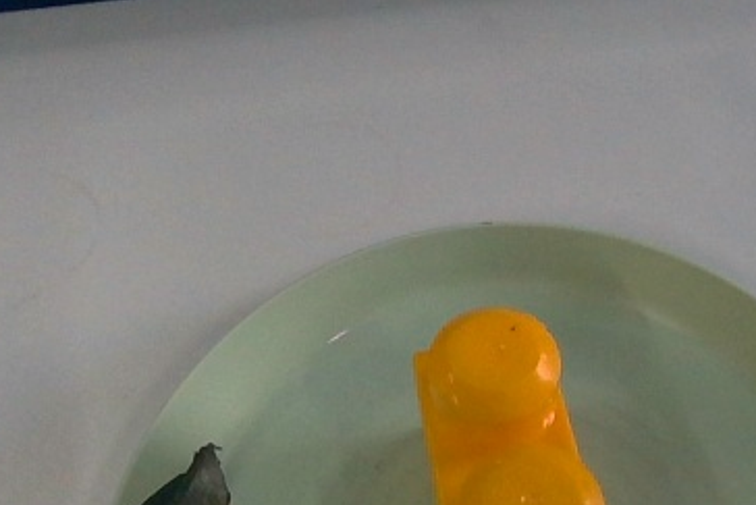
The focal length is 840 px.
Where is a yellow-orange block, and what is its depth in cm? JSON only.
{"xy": [520, 503], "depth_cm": 14.8}
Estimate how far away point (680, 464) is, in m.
0.211
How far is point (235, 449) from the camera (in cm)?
21.0
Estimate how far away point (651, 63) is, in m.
0.315
